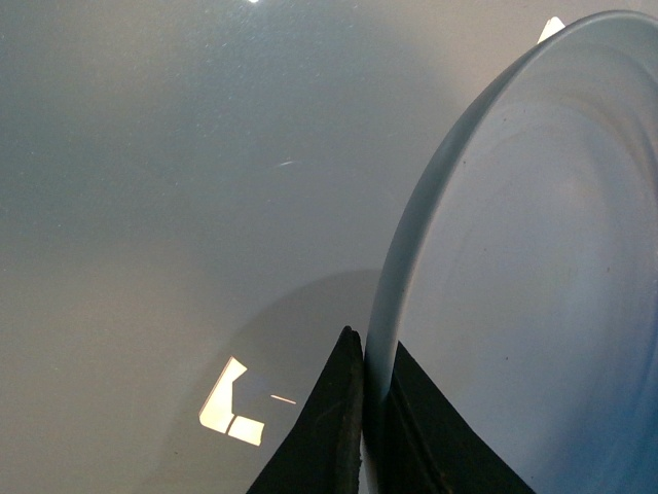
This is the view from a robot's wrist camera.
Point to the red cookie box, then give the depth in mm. not visible
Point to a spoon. spoon not visible
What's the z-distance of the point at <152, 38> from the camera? 188 mm
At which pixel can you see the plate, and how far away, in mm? <535, 268>, 151 mm
